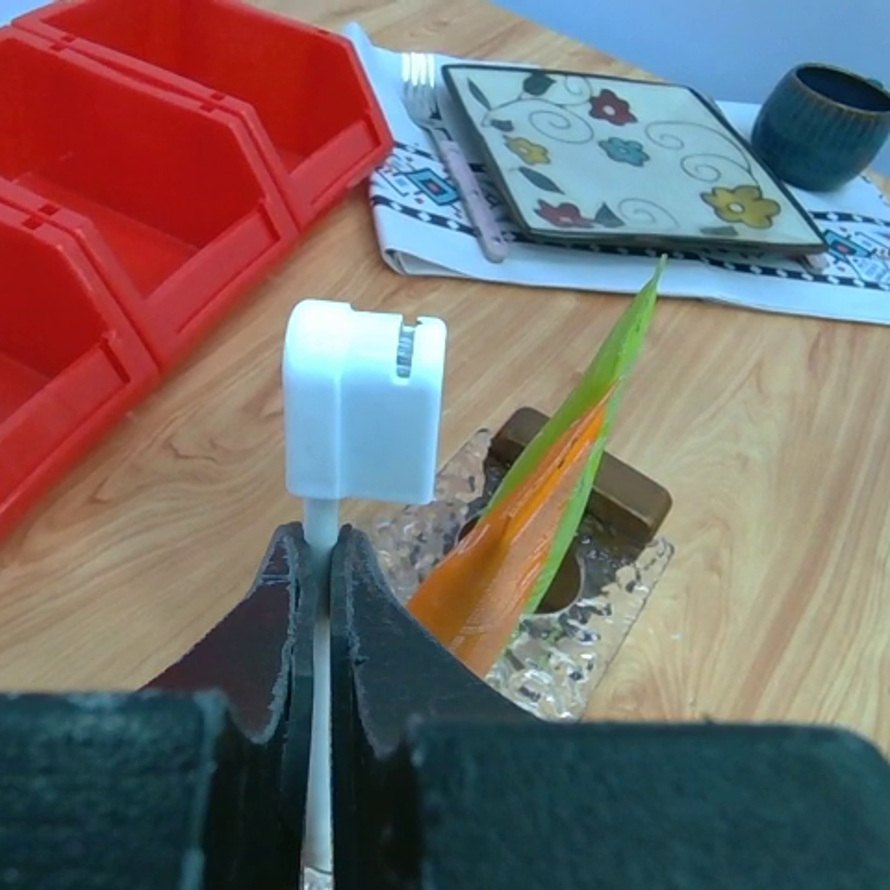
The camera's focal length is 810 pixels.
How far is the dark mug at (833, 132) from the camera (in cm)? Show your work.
True size ≈ 8.5 cm
Edges: (769, 94), (874, 157)
Size in the image = √((874 - 769)² + (157 - 94)²) = 122 px
Distance = focal length × true size / size in the image = 810 × 8.5 / 122 = 56.4 cm
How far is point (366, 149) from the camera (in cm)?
46.5
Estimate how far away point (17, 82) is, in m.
0.409
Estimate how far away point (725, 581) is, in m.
0.344
